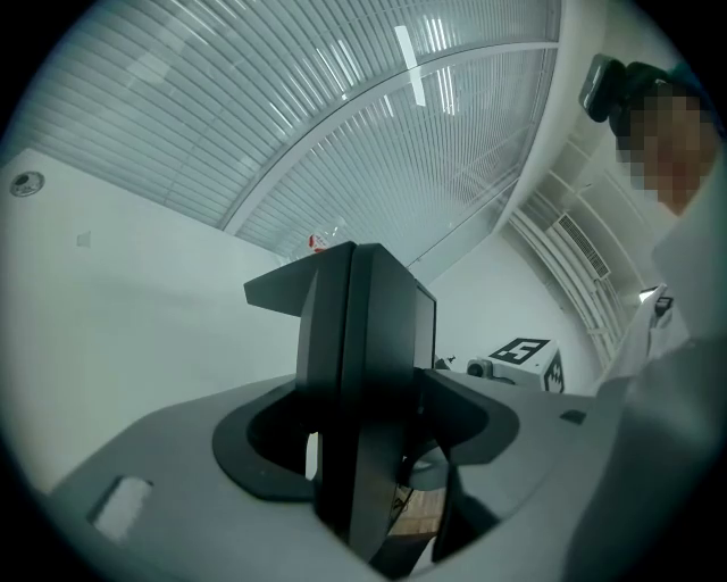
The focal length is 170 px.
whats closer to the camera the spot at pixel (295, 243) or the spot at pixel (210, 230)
spot at pixel (210, 230)
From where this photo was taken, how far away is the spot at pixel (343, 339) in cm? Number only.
8.2
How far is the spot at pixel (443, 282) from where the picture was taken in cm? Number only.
214.4
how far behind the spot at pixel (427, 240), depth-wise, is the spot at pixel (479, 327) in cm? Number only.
83.1
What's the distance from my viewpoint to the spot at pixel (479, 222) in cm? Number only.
141.2
